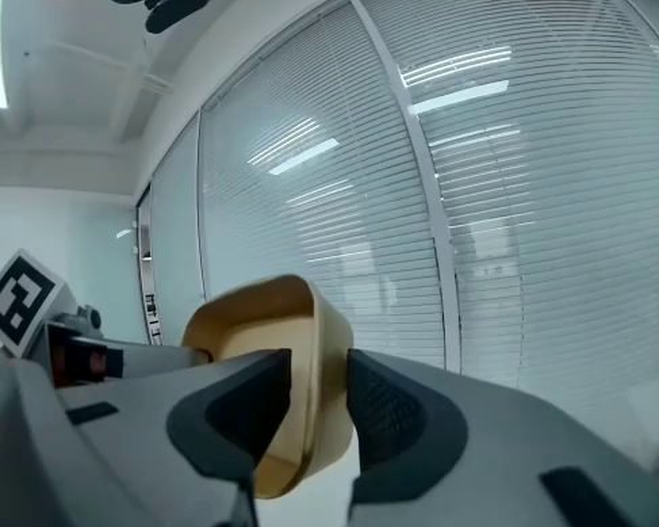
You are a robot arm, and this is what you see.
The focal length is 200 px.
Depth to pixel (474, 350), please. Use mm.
410 millimetres
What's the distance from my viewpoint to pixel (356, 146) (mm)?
532 millimetres
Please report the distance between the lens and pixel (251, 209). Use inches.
30.2 inches
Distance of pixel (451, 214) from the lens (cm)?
42.1 centimetres
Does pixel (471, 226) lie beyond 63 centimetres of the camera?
nope
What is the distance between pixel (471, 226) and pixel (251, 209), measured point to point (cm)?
74.1 centimetres
